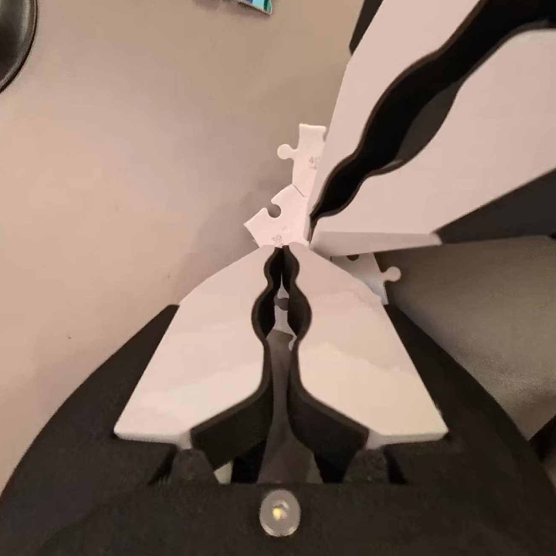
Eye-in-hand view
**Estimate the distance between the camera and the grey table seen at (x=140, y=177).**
Approx. 15.4cm

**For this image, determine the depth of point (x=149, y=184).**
Approx. 15.4cm

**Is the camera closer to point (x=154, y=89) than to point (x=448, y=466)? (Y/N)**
N

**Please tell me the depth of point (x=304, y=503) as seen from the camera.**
Approx. 5.0cm

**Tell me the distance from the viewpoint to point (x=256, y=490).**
Approx. 5.2cm

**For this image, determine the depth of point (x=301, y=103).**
Approx. 14.7cm

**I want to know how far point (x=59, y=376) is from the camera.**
Approx. 15.7cm

